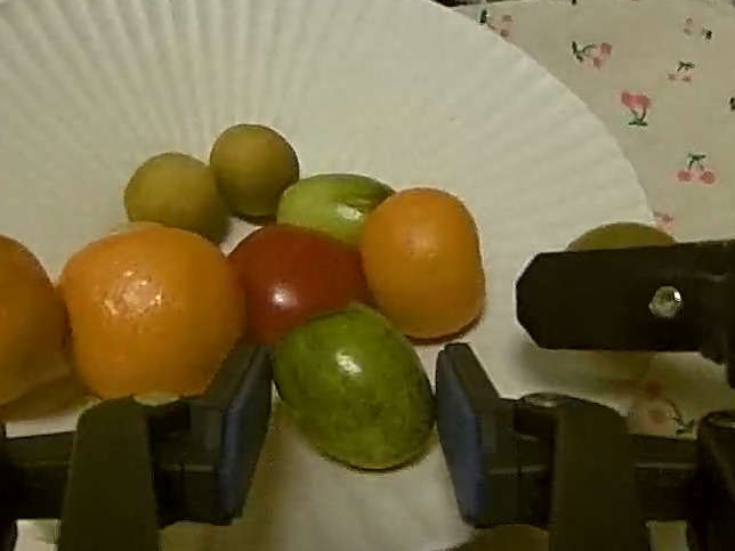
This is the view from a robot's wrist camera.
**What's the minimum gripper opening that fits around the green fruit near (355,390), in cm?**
About 2.6 centimetres

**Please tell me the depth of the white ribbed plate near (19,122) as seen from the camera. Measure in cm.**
About 23.4 centimetres

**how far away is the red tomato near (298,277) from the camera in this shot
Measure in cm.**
About 19.5 centimetres

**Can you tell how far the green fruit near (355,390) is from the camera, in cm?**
About 14.9 centimetres

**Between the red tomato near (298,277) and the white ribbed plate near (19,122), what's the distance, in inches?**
About 3.9 inches

